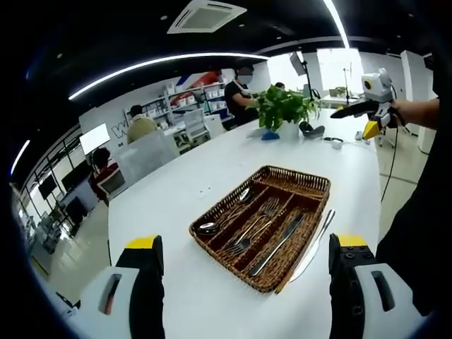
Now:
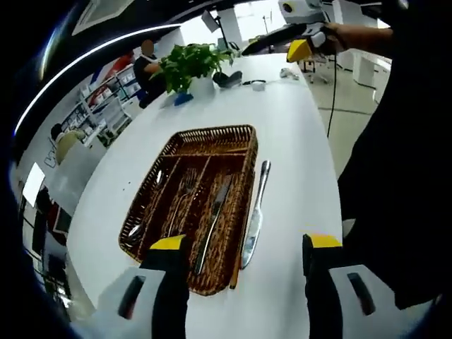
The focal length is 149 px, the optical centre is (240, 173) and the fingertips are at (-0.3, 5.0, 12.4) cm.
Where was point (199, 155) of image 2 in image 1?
[285, 189]
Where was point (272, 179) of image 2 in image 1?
[333, 224]
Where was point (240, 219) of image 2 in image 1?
[302, 246]
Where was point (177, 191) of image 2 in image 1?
[257, 210]
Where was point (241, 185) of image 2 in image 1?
[312, 222]
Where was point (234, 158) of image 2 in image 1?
[311, 201]
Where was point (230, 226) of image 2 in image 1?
[295, 249]
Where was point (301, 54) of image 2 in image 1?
[373, 133]
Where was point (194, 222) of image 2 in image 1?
[265, 237]
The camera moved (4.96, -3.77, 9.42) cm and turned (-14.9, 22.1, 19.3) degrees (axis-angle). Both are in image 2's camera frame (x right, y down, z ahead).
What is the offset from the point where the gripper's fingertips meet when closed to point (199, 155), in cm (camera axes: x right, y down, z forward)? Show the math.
In image 1: (285, 189)
Lens distortion: too large to triangulate
Depth by eye ≈ 32.2 cm
Right of the camera ≈ -9.1 cm
Down from the camera ≈ -4.2 cm
Offset = (right, down, depth) - fingertips = (-9.1, -4.2, 32.2) - (-0.3, 5.0, 12.4) = (-8.8, -9.2, 19.8) cm
If I closed now, would that point be between the fingertips? no
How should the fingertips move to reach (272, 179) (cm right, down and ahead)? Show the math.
In image 1: (333, 224)
Lens distortion: too large to triangulate
Depth by eye ≈ 30.1 cm
Right of the camera ≈ 6.6 cm
Down from the camera ≈ 1.1 cm
Offset = (right, down, depth) - fingertips = (6.6, 1.1, 30.1) - (-0.3, 5.0, 12.4) = (6.9, -3.9, 17.7) cm
If I closed now, would that point be between the fingertips? no
